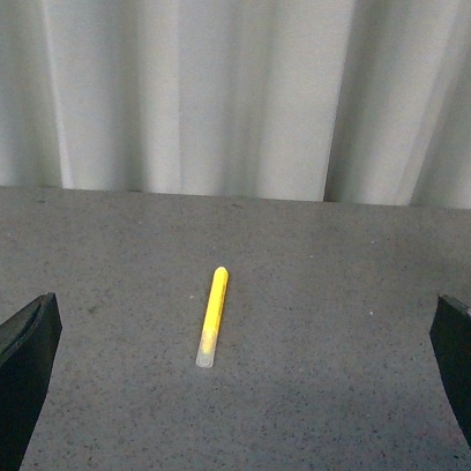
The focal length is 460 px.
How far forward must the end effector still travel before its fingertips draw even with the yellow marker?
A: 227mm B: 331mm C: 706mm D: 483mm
A
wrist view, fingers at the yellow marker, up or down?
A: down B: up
A
